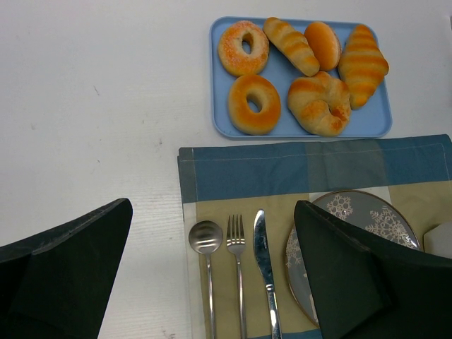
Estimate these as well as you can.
Prompt: Compared to 40 mm, is the bread wider? Reply YES or NO.
Response: YES

Prompt: How far are the blue tray @ (378,127) and the bread @ (362,65) from each other? A rough figure will do.
Response: Roughly 107 mm

Prompt: If I drew a straight line from the blue-and-tan placemat @ (234,166) to the grey reindeer plate @ (352,212), how long would it be? A rough figure will do.
Response: Roughly 195 mm

